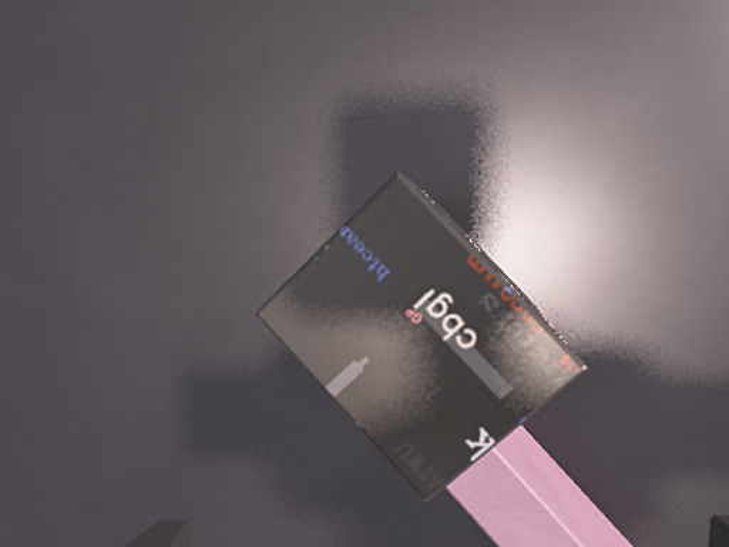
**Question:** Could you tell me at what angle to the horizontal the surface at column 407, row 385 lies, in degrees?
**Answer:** 0 degrees

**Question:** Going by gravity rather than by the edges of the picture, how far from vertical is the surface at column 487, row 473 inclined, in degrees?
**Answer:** 90 degrees

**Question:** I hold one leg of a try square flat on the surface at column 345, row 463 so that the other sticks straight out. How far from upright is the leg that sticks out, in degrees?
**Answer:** 0 degrees

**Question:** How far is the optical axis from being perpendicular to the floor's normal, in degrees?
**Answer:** 78 degrees

